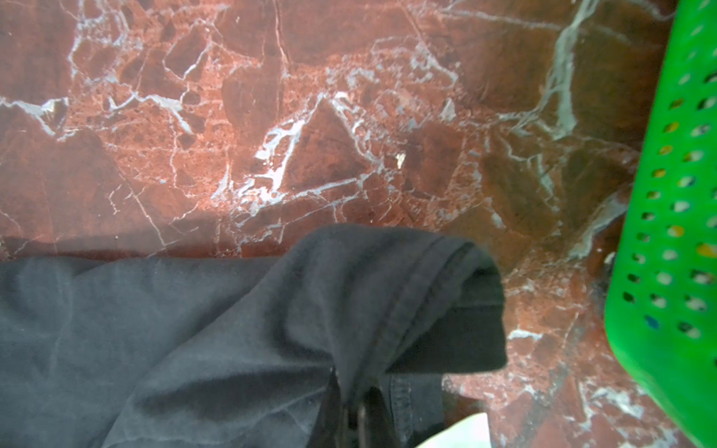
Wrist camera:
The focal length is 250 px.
the spot at [444, 195] to the spot at [538, 222] straight line (m): 0.044
the spot at [538, 222] depth from viewpoint (m): 0.115
Euclidean distance the spot at [422, 139] to the spot at [543, 292] (m): 0.088
sensor-to-spot at [444, 195] distance (m): 0.120
distance camera to the spot at [422, 139] (m): 0.118
measured depth of the spot at [543, 292] (m): 0.118
distance camera to the spot at [556, 287] (m): 0.117
the spot at [573, 50] depth (m): 0.106
